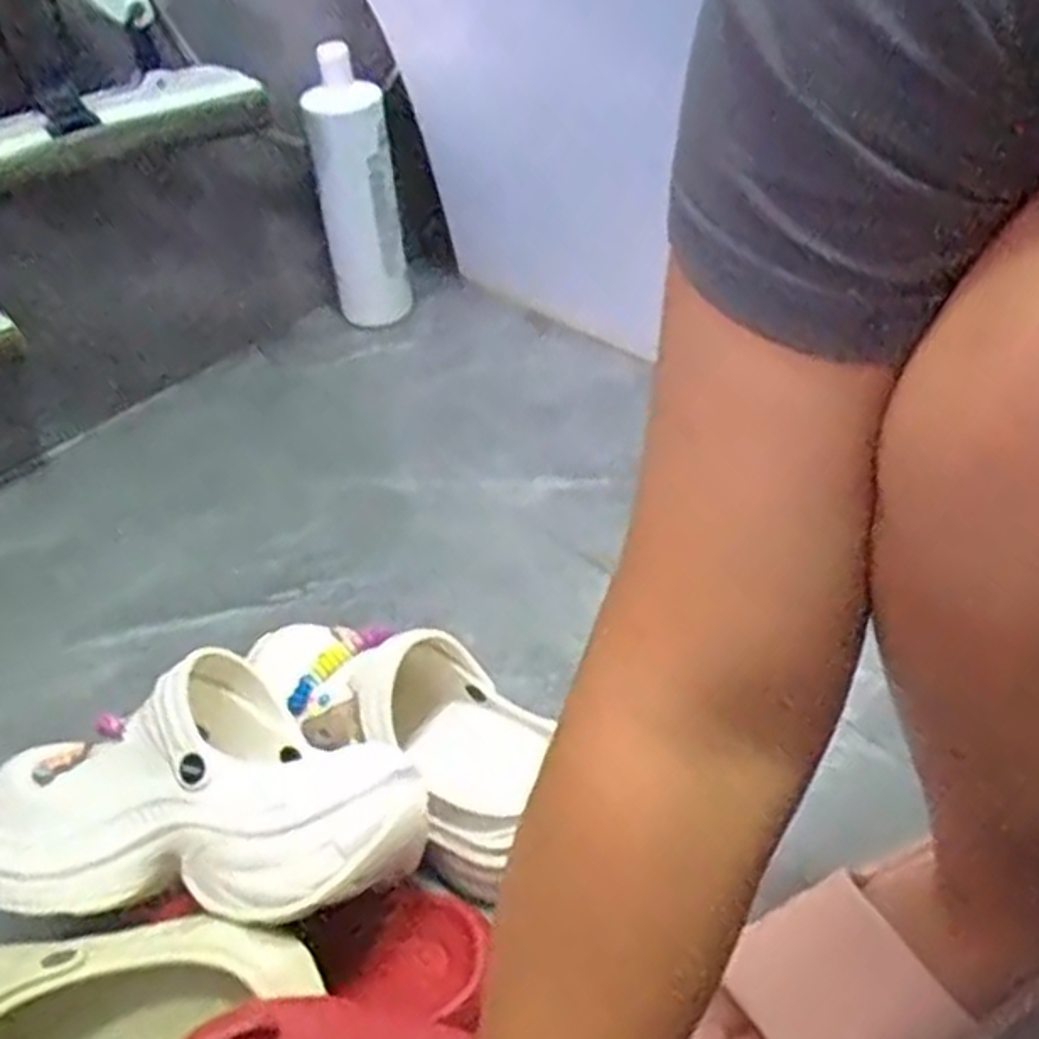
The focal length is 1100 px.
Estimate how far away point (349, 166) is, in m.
1.008
